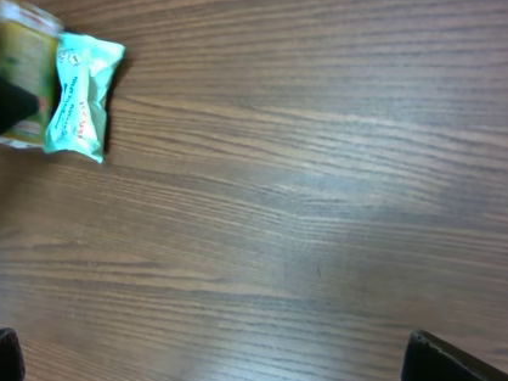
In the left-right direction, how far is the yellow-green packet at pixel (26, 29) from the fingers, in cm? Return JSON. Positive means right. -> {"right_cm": -18}
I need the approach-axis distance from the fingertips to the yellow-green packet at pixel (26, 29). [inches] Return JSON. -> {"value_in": 14}
